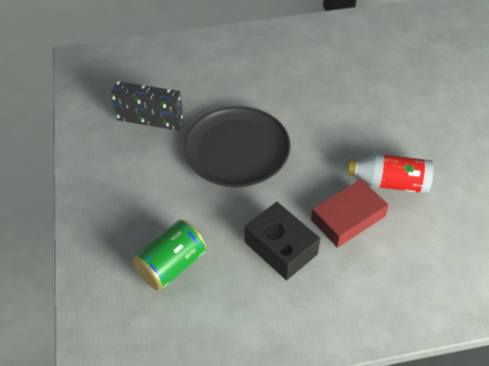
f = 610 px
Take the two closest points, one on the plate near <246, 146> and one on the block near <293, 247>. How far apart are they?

7.8 cm

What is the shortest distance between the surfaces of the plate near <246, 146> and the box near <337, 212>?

11.6 cm

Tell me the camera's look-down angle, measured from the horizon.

52°

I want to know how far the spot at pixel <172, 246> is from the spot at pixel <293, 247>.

20.5 cm

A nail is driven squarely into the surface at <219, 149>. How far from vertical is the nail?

0°

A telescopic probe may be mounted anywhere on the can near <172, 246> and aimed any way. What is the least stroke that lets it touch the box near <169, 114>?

26.2 cm

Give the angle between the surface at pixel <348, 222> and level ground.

0°

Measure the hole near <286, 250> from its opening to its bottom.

1.4 cm

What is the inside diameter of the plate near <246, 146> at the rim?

20.8 cm

